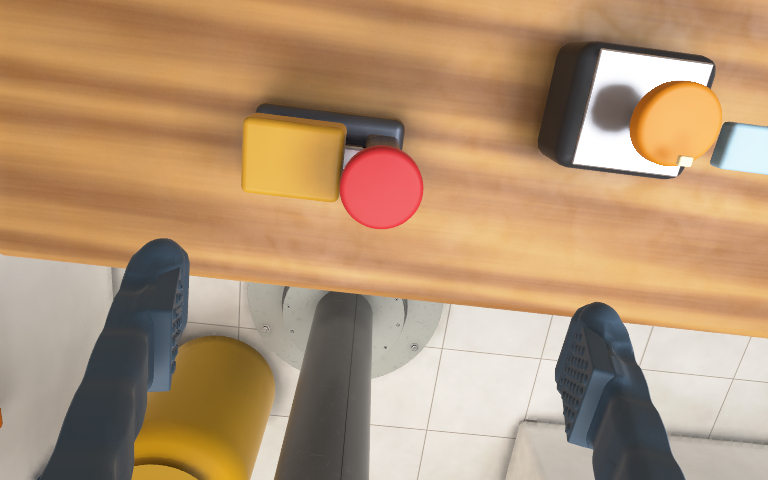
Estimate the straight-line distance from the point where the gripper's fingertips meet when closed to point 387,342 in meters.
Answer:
1.22

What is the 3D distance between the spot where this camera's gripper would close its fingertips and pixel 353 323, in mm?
1004

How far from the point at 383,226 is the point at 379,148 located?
0.05 m

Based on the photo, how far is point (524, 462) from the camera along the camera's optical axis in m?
1.54

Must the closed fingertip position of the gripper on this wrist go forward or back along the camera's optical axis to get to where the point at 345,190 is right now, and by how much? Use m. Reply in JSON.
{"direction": "forward", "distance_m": 0.141}

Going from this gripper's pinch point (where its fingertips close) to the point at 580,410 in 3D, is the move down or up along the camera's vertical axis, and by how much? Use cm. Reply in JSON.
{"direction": "down", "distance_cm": 2.3}

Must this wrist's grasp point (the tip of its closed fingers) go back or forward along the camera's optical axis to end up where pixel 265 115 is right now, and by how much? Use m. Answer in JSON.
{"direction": "forward", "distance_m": 0.190}

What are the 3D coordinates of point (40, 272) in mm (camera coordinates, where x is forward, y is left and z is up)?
(1104, 732, -69)

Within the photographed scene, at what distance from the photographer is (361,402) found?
0.94 metres

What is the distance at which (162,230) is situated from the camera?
0.46 metres

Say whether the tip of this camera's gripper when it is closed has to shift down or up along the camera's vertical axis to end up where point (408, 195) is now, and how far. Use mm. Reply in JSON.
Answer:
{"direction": "up", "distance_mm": 52}

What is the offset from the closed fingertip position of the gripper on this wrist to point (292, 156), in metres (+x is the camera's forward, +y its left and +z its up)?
(0.183, 0.062, 0.082)

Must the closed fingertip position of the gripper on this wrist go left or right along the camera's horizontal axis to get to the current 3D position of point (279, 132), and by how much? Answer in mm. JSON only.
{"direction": "left", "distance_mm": 70}

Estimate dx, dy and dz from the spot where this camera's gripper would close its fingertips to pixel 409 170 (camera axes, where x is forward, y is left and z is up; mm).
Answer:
(137, -17, 66)

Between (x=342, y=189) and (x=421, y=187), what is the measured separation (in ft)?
0.16

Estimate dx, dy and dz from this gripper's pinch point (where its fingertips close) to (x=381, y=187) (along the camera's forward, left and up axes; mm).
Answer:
(141, 0, 56)

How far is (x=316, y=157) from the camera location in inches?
14.10

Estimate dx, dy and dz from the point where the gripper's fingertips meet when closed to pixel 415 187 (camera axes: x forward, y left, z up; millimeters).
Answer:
(141, -20, 56)

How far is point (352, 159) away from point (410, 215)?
0.05 metres

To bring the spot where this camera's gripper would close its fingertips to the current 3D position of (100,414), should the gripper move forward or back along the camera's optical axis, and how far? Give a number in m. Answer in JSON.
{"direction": "back", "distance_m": 0.079}
